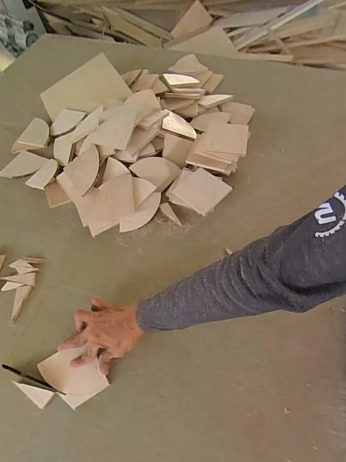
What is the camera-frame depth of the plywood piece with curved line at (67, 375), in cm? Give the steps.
Edge pixels: (58, 351), (90, 398)
Real size across the view ≈ 10.1 cm
Size in the image = √((90 - 58)² + (398 - 351)²) = 57 px
Focal length ≈ 280 px
Distance = focal length × real size / size in the image = 280 × 10.1 / 57 = 49.6 cm
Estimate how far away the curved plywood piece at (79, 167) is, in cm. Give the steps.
Edge pixels: (68, 178), (98, 153)
Real size across the view ≈ 9.6 cm
Size in the image = √((98 - 68)² + (178 - 153)²) = 39 px
Distance = focal length × real size / size in the image = 280 × 9.6 / 39 = 68.9 cm
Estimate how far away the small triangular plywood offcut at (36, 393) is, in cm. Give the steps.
Edge pixels: (13, 383), (54, 394)
Real size across the view ≈ 7.6 cm
Size in the image = √((54 - 13)² + (394 - 383)²) = 42 px
Distance = focal length × real size / size in the image = 280 × 7.6 / 42 = 50.7 cm
